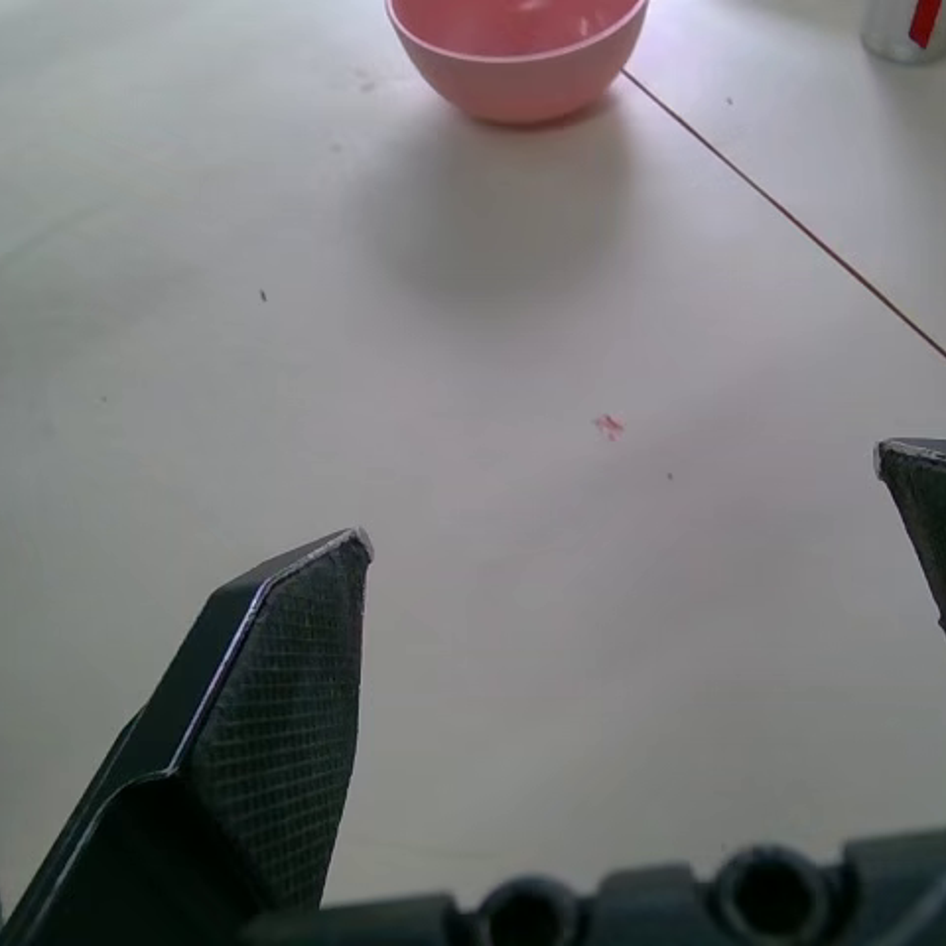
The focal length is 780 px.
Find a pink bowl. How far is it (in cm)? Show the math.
Position in the image: (513, 60)
Opposite edges: (414, 62), (625, 62)
Apparent span = 625 - 414 = 211 px
Real span ≈ 9.9 cm
Distance = focal length · real span / apparent span = 780 · 9.9 / 211 = 36.6 cm
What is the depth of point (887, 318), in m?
0.313
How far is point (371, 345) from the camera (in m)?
0.320
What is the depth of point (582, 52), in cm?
34.6
